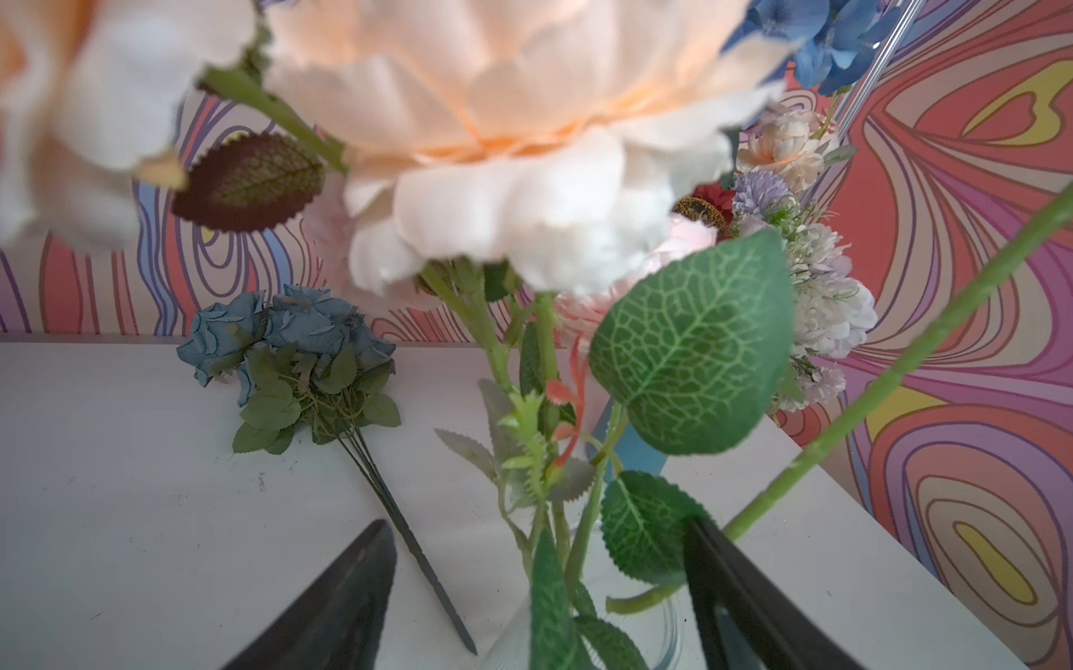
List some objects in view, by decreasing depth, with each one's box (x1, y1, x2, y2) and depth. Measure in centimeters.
1. blue artificial flower bouquet: [177, 285, 476, 653], 40.4 cm
2. blue hydrangea flower: [177, 292, 264, 386], 36.8 cm
3. peach artificial flower: [738, 109, 839, 195], 35.5 cm
4. purple artificial flower: [734, 171, 792, 217], 34.2 cm
5. white artificial flower: [786, 222, 852, 283], 31.1 cm
6. white artificial flower: [794, 275, 878, 359], 29.0 cm
7. blue hydrangea flower: [794, 0, 902, 94], 23.7 cm
8. white artificial flower: [265, 0, 792, 294], 4.9 cm

